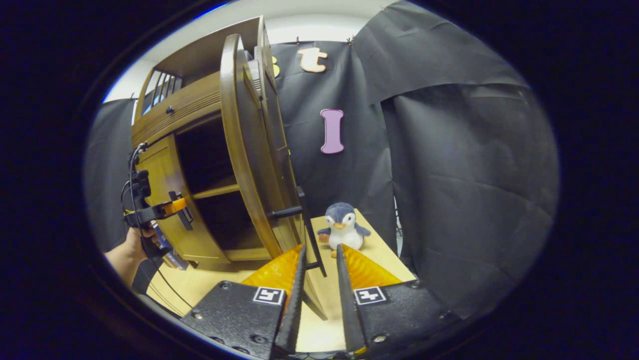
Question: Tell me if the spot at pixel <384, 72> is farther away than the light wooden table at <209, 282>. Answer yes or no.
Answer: yes

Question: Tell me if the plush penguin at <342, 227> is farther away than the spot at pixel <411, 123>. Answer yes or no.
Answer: no

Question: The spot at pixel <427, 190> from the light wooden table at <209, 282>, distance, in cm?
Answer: 104.6

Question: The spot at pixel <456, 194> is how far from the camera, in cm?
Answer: 46.9

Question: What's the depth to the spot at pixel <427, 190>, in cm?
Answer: 61.9

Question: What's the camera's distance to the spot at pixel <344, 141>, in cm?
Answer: 98.8

